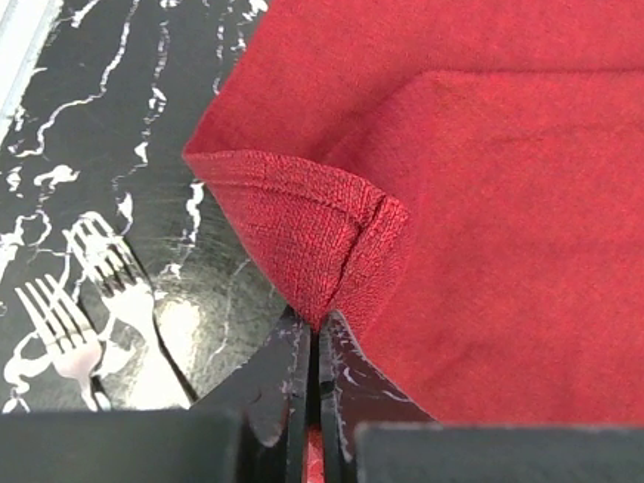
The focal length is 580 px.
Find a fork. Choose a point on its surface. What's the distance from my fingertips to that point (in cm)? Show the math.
Where the fingertips would meet: at (319, 321), depth ≈ 14.9 cm
Fork: at (74, 347), depth ≈ 31.8 cm
Ahead = object depth − fingertip depth = 31.8 − 14.9 = 16.9 cm
Right of the fingertips ≈ -13.8 cm
Down from the fingertips ≈ 3.7 cm
Total distance = √(ahead² + right² + down²) = √(16.9² + (-13.8)² + 3.7²) = 22.1 cm
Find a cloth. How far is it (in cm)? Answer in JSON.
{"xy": [499, 130], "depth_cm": 34.8}
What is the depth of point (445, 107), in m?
0.341
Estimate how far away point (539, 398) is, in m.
0.339
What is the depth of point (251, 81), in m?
0.344
